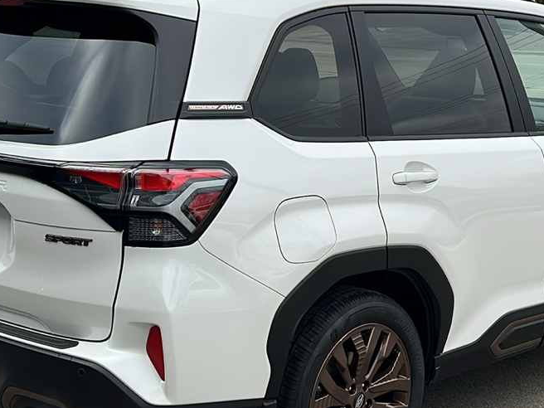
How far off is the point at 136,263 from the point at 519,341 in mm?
1884

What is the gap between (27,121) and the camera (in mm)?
3273

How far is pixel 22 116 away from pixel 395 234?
125 cm

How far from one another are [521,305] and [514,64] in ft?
3.26

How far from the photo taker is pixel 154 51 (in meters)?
3.21

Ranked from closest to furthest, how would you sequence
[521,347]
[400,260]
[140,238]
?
1. [140,238]
2. [400,260]
3. [521,347]

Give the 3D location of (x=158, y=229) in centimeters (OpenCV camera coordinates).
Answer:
(-32, 7, 302)

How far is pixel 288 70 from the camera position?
3.46m

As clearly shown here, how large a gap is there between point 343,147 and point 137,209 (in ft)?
2.68

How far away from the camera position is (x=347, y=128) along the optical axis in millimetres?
3571

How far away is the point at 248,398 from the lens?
3229mm

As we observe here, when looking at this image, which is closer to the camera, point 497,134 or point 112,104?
point 112,104

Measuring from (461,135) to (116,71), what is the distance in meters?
1.40

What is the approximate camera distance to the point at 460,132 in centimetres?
398

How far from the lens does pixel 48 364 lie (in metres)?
3.13

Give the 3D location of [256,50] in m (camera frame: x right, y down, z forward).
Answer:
(-0.05, -0.48, 3.36)

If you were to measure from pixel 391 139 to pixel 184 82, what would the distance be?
84cm

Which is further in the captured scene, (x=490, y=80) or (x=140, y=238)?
(x=490, y=80)

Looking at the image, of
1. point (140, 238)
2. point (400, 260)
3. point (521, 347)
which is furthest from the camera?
point (521, 347)

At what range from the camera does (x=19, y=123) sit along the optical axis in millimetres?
3276

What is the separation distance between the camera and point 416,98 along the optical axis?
12.7 feet

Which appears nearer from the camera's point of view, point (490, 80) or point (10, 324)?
point (10, 324)

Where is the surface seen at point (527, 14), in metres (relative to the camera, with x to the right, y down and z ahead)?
(1.09, -0.81, 4.53)
